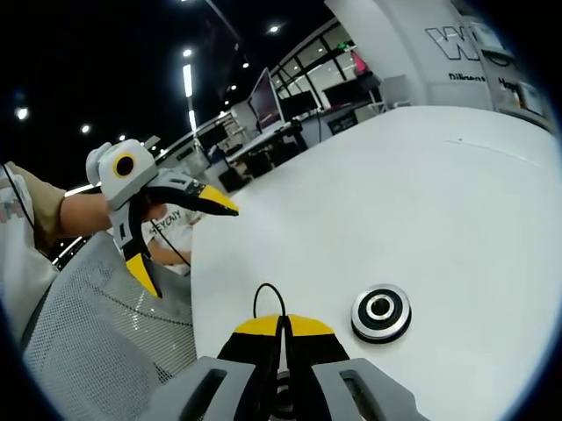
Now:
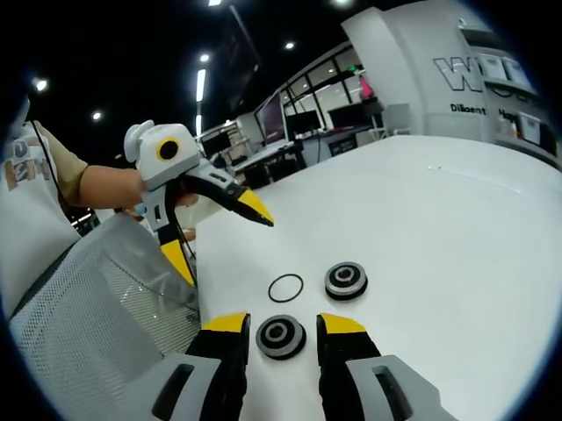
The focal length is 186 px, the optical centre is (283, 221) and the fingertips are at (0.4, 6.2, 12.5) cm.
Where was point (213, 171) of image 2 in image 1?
[173, 176]
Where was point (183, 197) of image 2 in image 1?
[151, 210]
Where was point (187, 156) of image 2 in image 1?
[144, 169]
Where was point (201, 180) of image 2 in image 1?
[163, 188]
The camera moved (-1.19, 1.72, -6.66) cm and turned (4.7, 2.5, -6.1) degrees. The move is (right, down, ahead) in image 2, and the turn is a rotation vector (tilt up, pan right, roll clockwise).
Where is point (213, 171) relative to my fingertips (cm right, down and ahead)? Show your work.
In image 1: (173, 176)
Lens distortion: too large to triangulate
Depth by eye ≈ 21.5 cm
Right of the camera ≈ -8.7 cm
Down from the camera ≈ -6.3 cm
Offset = (right, down, depth) − fingertips = (-8.7, -6.3, 21.5) − (0.4, 6.2, 12.5) = (-9.1, -12.5, 9.0) cm
If I closed now, would that point be between the fingertips? no
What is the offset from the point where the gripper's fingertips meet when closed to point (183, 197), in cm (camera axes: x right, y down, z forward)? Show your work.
In image 1: (151, 210)
Lens distortion: too large to triangulate
Depth by eye ≈ 23.0 cm
Right of the camera ≈ -13.8 cm
Down from the camera ≈ -3.3 cm
Offset = (right, down, depth) − fingertips = (-13.8, -3.3, 23.0) − (0.4, 6.2, 12.5) = (-14.2, -9.5, 10.5) cm
If I closed now, would that point be between the fingertips? no
